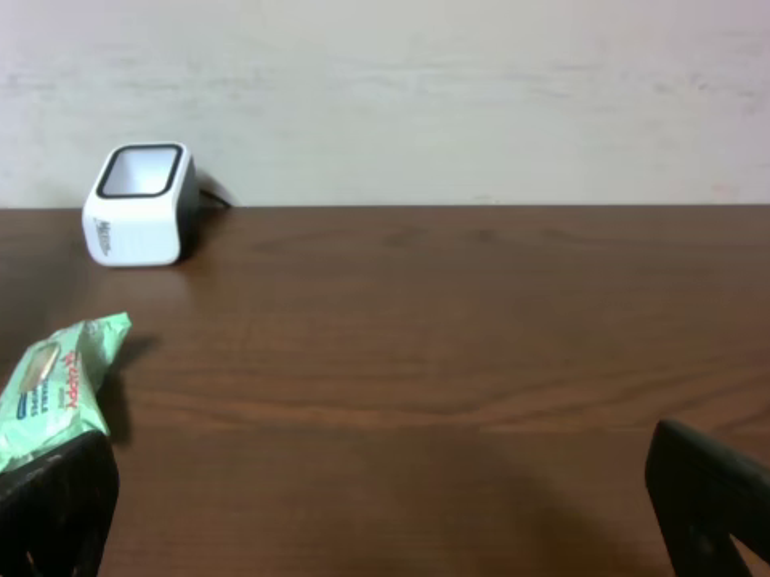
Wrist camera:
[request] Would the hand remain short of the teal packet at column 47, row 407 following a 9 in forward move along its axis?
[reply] no
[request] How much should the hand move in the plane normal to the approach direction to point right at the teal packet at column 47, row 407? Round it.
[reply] left: 7 in, down: 4 in
